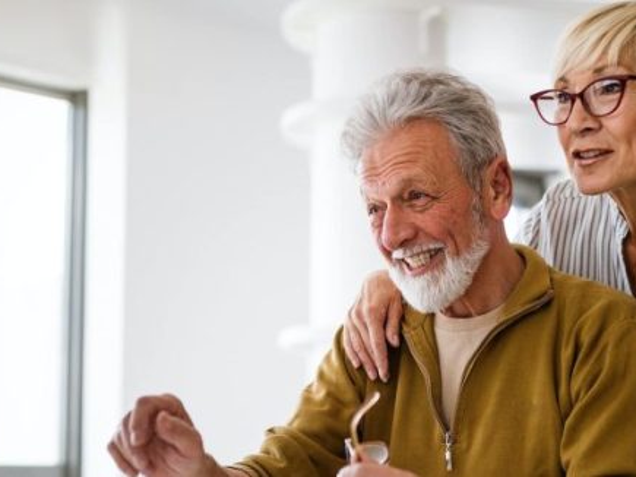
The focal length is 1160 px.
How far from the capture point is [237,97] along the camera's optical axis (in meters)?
5.90

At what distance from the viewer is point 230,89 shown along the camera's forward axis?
19.3ft

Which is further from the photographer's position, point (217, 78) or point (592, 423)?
point (217, 78)

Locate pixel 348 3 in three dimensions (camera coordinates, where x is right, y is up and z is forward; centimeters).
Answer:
(11, 80, 397)

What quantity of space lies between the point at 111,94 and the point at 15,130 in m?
0.47

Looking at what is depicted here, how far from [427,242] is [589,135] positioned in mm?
298

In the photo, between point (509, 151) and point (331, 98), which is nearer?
point (331, 98)

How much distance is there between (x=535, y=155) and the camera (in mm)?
6631

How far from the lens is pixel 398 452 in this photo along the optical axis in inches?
66.3

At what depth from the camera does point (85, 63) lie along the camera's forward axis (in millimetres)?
5510

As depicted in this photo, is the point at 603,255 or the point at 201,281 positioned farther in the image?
the point at 201,281

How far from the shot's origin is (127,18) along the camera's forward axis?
542 cm

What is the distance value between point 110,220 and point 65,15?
963 mm

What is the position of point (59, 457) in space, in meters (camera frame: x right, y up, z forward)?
(-1.24, -1.05, 5.64)

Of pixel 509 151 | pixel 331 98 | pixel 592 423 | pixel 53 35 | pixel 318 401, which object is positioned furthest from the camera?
pixel 509 151

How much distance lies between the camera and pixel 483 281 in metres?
1.72

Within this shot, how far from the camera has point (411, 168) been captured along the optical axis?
1.67m

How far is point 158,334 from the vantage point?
217 inches

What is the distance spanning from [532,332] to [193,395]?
13.7ft

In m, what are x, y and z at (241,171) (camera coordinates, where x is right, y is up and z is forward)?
(-0.38, 0.34, 5.90)

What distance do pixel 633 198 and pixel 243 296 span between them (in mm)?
4213

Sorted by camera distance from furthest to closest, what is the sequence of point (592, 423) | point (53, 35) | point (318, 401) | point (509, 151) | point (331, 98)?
1. point (509, 151)
2. point (53, 35)
3. point (331, 98)
4. point (318, 401)
5. point (592, 423)

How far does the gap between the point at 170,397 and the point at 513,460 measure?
18.7 inches
